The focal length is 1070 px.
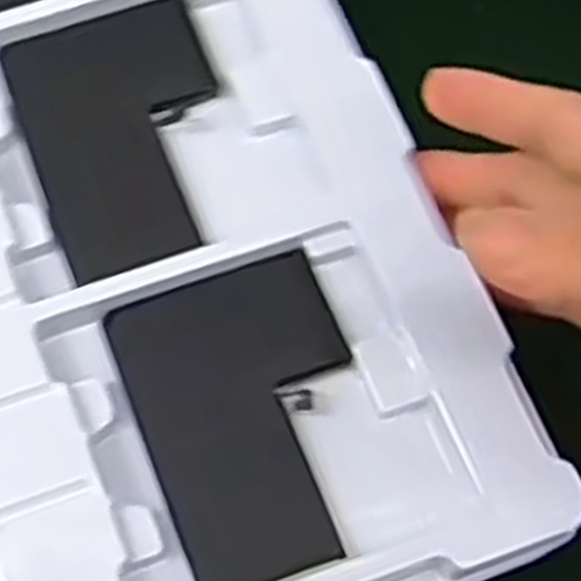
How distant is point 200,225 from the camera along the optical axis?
1.085 feet

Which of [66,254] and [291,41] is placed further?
[291,41]

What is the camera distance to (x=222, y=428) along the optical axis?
0.997ft

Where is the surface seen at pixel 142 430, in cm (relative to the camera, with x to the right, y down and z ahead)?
(-4.2, 4.0, 30.1)

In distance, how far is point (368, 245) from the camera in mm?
324

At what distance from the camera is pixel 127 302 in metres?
0.317

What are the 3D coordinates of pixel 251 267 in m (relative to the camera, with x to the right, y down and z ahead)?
(-0.012, -0.007, 0.326)

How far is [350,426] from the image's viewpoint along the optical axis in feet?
1.011

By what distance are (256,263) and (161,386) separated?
4.8 centimetres

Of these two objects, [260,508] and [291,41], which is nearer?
[260,508]

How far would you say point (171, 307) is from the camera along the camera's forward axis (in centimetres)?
31.9

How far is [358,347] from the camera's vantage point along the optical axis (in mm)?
317

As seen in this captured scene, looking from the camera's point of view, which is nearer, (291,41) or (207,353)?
(207,353)

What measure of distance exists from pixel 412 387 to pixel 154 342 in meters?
0.076

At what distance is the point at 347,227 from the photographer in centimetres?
32.6

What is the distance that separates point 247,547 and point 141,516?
3.0cm

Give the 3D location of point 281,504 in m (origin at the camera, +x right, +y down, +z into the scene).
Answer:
(-0.002, 0.060, 0.295)

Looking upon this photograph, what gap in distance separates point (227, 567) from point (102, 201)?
12.0cm

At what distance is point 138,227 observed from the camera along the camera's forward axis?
32.8 cm

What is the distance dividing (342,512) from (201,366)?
0.192 ft

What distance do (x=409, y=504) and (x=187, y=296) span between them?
89 mm
